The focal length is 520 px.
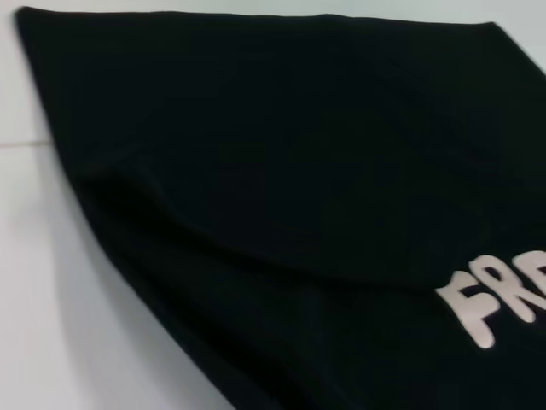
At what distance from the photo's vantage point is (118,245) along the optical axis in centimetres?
26.4

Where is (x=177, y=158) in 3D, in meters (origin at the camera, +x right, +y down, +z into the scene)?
(-0.054, -0.030, 0.313)

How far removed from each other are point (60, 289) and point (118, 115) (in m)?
0.128

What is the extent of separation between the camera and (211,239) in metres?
0.272

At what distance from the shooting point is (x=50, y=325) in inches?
9.00

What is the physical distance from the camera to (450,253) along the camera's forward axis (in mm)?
322

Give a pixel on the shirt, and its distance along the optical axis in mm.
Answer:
(281,170), 334 mm

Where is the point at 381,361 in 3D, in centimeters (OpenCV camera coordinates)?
(5.7, 7.7, 26.1)

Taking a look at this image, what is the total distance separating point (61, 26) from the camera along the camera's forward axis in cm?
37.0

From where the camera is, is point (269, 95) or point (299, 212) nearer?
point (299, 212)

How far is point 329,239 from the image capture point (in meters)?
0.303

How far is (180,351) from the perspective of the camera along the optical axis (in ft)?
0.774

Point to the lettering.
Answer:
(478, 304)

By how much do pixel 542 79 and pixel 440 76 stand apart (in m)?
0.128

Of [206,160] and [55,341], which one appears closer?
[55,341]

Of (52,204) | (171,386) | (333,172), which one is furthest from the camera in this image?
(333,172)

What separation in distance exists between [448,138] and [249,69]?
16.4 cm

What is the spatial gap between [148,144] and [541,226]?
274 millimetres

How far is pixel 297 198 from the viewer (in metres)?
0.321
